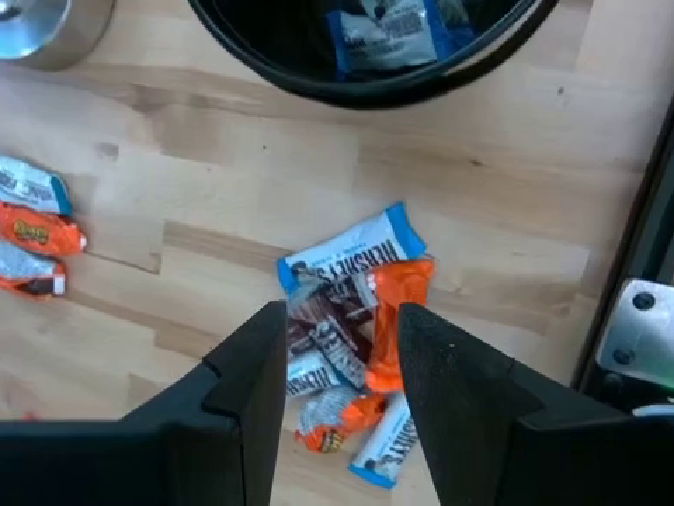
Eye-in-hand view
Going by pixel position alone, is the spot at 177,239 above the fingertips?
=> Yes.
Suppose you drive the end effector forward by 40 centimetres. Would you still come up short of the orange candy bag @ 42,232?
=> No.
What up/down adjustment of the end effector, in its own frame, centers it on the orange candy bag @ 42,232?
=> 5.2 centimetres down.
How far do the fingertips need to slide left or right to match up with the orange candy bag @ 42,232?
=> 21.4 centimetres left.
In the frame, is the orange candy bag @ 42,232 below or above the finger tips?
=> Above.
